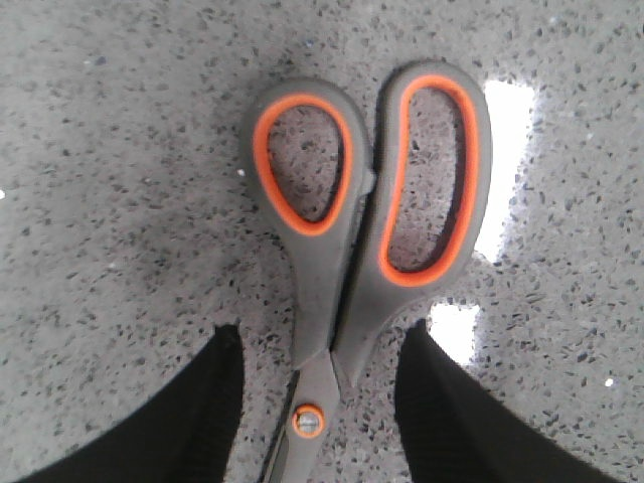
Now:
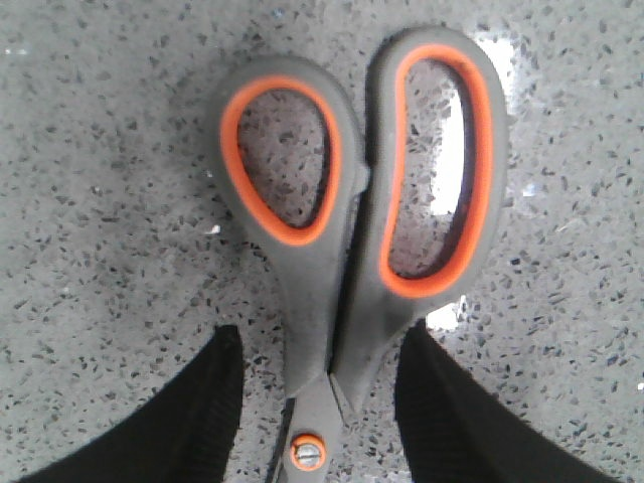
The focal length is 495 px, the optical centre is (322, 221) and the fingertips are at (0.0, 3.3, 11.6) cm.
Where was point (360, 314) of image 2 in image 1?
[360, 299]
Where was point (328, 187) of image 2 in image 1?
[339, 188]
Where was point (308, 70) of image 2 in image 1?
[329, 91]
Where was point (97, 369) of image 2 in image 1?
[131, 337]
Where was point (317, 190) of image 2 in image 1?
[330, 192]
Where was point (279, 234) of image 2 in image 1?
[295, 225]
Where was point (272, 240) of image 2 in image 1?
[289, 230]
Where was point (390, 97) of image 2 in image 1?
[396, 116]
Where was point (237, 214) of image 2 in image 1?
[261, 207]
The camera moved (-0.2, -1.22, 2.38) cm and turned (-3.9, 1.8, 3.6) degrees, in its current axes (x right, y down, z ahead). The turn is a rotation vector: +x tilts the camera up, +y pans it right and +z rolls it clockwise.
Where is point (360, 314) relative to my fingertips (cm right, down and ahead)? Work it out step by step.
Same point in image 1: (360, 299)
Lens distortion: small
With the camera's turn undone = (360, 299) rotated by (3.9, -1.8, -3.6) degrees = (348, 263)
Disparity in y = 263 − 314 = -51 px
Pixels from centre = 263 − 221 = 42 px
Depth = (focal length × move down − pixels from centre × move ahead) ÷ disparity = (495 × (-1.22) − 42 × 2.38) ÷ (-51) = (-603.9 − 99.96) ÷ (-51) = -703.86 ÷ (-51) = 13.8 cm
Right of the camera = (x − centre x) × depth ÷ focal length = (360 − 322) × 13.8 ÷ 495 = 1.1 cm
Down from the camera = (y − centre y) × depth ÷ focal length = (314 − 221) × 13.8 ÷ 495 = 2.6 cm
From the fingertips = (right, down, depth) − fingertips = (1.1, 2.6, 13.8) − (0.0, 3.3, 11.6) = (1.1, -0.7, 2.2) cm
Between the fingers? no
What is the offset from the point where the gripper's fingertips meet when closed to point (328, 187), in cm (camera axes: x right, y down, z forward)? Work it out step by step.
Same point in image 1: (339, 188)
Lens distortion: small
With the camera's turn undone = (339, 188) rotated by (3.9, -1.8, -3.6) degrees = (320, 153)
Disparity in y = 153 − 187 = -34 px
Pixels from centre = 153 − 221 = -68 px
Depth = (focal length × move down − pixels from centre × move ahead) ÷ disparity = (495 × (-1.22) − (-68) × 2.38) ÷ (-34) = (-603.9 − (-161.84)) ÷ (-34) = -442.06 ÷ (-34) = 13.0 cm
Right of the camera = (x − centre x) × depth ÷ focal length = (328 − 322) × 13.0 ÷ 495 = 0.2 cm
Down from the camera = (y − centre y) × depth ÷ focal length = (187 − 221) × 13.0 ÷ 495 = -0.9 cm
From the fingertips = (right, down, depth) − fingertips = (0.2, -0.9, 13.0) − (0.0, 3.3, 11.6) = (0.2, -4.2, 1.4) cm
Between the fingers? no
